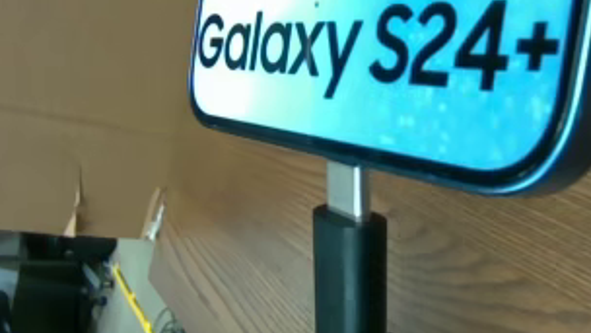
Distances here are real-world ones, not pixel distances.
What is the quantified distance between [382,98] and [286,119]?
0.018 meters

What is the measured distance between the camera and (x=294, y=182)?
61.1 cm

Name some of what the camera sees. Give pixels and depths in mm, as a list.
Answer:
- charger (347, 285): 85 mm

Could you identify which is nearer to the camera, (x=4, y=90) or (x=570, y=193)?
(x=570, y=193)

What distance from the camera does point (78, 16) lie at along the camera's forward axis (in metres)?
0.784

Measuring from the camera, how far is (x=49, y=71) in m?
0.782

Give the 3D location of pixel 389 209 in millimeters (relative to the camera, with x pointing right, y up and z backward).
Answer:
(74, -33, -487)

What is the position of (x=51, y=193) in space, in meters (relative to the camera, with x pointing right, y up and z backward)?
(-0.300, -0.034, -0.821)

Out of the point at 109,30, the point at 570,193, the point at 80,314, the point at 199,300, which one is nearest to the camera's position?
the point at 570,193

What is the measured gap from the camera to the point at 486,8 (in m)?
0.059

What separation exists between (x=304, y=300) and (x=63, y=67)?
16.95 inches

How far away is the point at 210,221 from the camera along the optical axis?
2.483 ft

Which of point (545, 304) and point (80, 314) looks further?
point (80, 314)

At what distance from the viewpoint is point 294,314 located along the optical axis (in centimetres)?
58.0

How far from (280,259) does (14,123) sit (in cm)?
38.2

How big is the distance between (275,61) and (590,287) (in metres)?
0.308

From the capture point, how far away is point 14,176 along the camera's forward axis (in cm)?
79.4

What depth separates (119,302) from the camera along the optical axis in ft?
11.177
